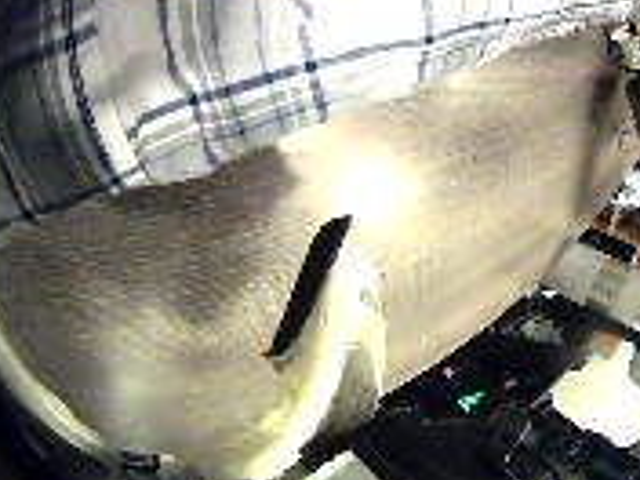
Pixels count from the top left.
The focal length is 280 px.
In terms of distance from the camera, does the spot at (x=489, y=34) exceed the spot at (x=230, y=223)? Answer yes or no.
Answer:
No
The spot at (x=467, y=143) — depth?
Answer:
12.0 cm
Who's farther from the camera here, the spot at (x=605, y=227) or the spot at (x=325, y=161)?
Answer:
The spot at (x=605, y=227)
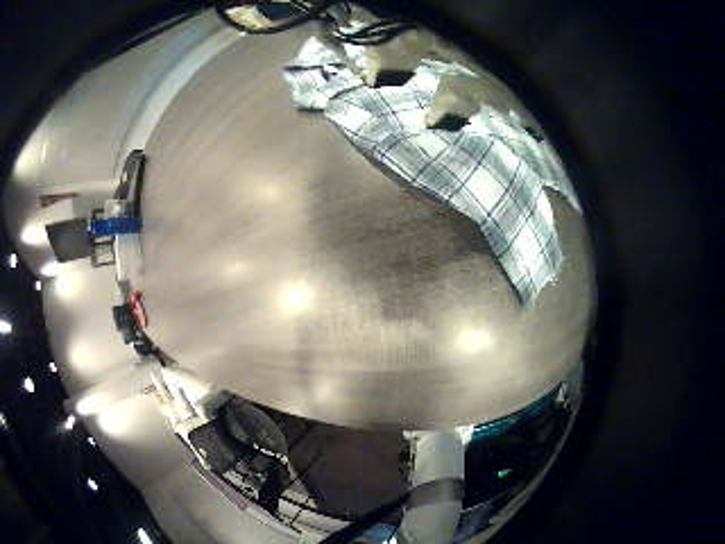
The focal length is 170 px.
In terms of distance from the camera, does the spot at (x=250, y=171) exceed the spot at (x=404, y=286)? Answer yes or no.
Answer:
Yes
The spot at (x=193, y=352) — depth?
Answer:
40.6 cm
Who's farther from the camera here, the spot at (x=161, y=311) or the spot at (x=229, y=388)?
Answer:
The spot at (x=161, y=311)
